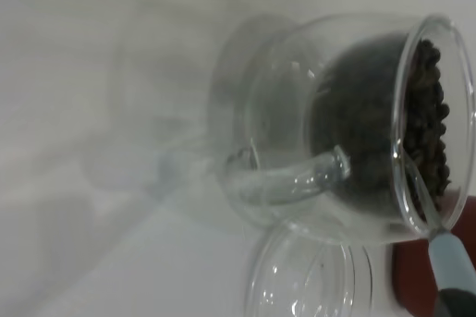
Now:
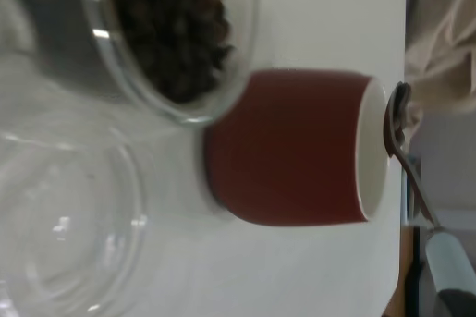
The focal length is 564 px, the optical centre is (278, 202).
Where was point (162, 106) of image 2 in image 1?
[413, 221]
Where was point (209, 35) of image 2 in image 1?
[439, 175]
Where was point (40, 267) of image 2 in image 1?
out of view
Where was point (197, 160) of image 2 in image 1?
[389, 264]
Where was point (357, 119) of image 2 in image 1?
out of view
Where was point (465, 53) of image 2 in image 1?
out of view
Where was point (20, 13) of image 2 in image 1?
[343, 159]
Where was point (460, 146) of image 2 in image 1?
out of view
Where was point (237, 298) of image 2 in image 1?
out of view
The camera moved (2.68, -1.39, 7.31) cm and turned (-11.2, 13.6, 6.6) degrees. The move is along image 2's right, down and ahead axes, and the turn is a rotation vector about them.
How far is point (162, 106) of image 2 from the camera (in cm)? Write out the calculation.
Match in image 1: (413, 221)
Lens distortion: small
With the camera's turn undone = (413, 221) rotated by (11.2, -13.6, -6.6) degrees = (272, 103)
Shift in x = 272 - 162 = 110 px
Pixels from centre = 272 - 278 = -6 px
Depth = (focal length × move right - pixels from centre × move ahead) / shift = (564 × 2.68 - (-6) × 7.31) / 110 = (1511.52 - (-43.86)) / 110 = 1555.38 / 110 = 14.1 cm
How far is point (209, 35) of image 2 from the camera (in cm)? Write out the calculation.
Match in image 1: (439, 175)
Lens distortion: small
With the camera's turn undone = (439, 175) rotated by (11.2, -13.6, -6.6) degrees = (293, 54)
Shift in x = 293 - 209 = 84 px
Pixels from centre = 293 - 278 = 15 px
Depth = (focal length × move right - pixels from centre × move ahead) / shift = (564 × 2.68 - 15 × 7.31) / 84 = (1511.52 - 109.65) / 84 = 1401.87 / 84 = 16.7 cm
